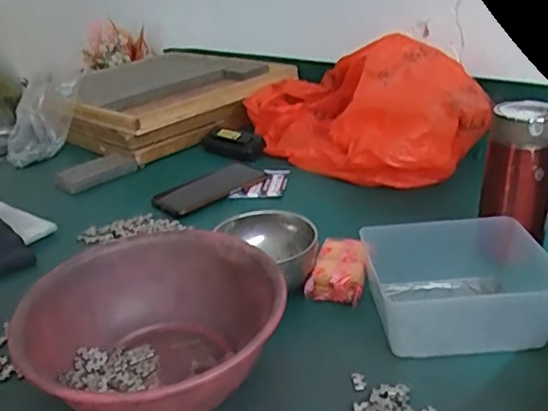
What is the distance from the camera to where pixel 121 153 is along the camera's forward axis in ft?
3.024

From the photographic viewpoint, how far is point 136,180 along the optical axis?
0.890 m

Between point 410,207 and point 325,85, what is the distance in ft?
1.234

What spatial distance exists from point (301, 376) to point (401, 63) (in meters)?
0.491

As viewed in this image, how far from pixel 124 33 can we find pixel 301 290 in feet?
3.462

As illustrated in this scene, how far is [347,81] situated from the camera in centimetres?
101.1

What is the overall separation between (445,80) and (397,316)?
0.409 meters

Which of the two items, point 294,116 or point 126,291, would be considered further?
point 294,116

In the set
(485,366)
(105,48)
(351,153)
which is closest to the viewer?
(485,366)

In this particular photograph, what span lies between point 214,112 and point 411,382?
0.655 meters

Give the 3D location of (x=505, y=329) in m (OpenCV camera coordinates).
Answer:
(0.196, 0.104, 0.491)

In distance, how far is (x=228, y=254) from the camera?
539mm

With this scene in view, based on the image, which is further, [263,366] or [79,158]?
[79,158]

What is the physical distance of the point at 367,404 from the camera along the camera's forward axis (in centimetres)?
43.8

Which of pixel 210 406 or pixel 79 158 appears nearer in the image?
pixel 210 406

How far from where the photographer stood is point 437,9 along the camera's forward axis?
0.910 metres

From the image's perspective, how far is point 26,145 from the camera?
98.2 centimetres

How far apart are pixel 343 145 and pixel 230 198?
0.185 metres

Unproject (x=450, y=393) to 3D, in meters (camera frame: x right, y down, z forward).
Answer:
(0.139, 0.149, 0.458)

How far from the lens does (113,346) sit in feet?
1.711

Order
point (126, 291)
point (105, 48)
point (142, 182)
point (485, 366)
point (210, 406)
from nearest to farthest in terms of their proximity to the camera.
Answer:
point (210, 406) < point (485, 366) < point (126, 291) < point (142, 182) < point (105, 48)

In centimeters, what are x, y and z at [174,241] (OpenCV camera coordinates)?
(-9.7, 3.6, 55.2)

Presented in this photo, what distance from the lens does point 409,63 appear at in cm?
79.2
